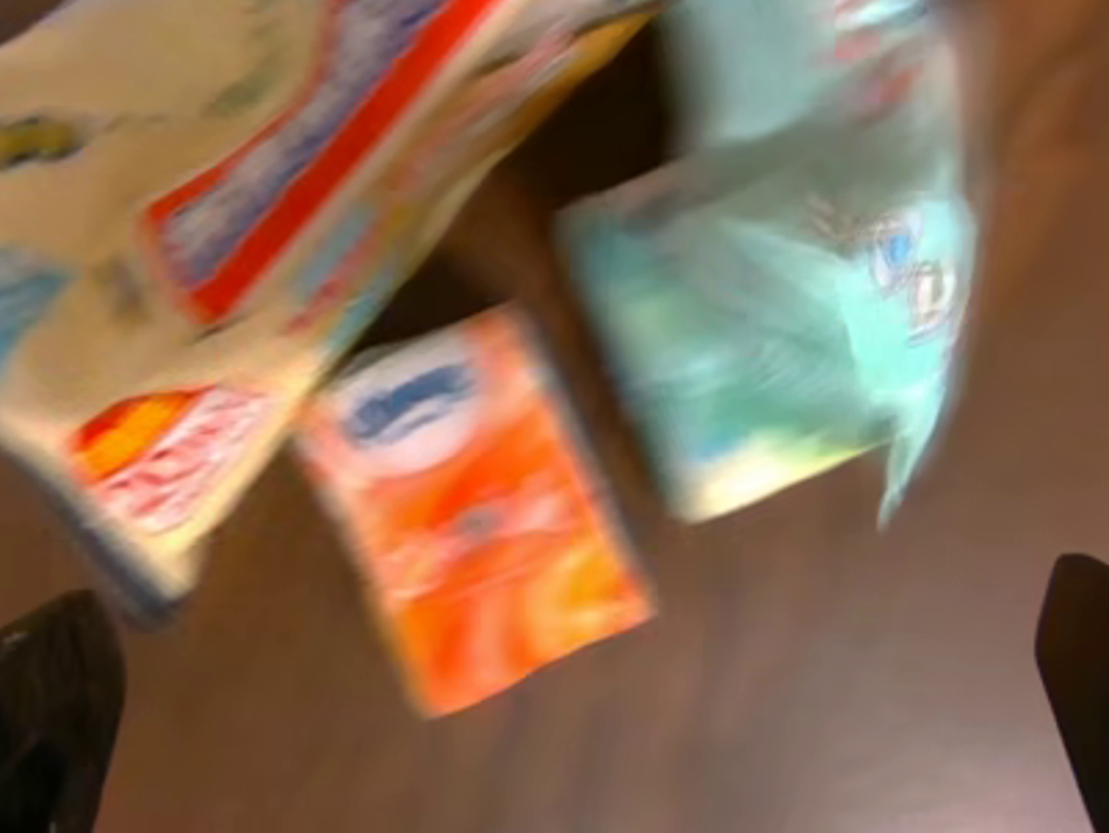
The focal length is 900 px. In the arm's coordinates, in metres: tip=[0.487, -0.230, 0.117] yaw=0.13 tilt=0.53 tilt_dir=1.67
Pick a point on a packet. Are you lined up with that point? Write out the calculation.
Packet: at (443, 458)
Where the gripper would land: (555, 545)
Offset right in the image ≈ -0.023 m
Offset up in the image ≈ 0.018 m
Image right, in the arm's axes = (cos(yaw), sin(yaw)) = (cos(0.13), sin(0.13)) = (0.992, 0.130)
Image up, in the arm's axes = (-sin(yaw), cos(yaw)) = (-0.130, 0.992)
Move = offset right × image right + offset up × image up = -0.023 × (0.992, 0.130) + 0.018 × (-0.130, 0.992) = (-0.025, 0.015) m
Target = tip + move = (0.487, -0.230) + (-0.025, 0.015) = (0.462, -0.215) m
Distance to move = √((-0.025)² + 0.015²) = 0.029 m
Lined up (within 0.02 m)? 0.029 ≥ 0.02, so no
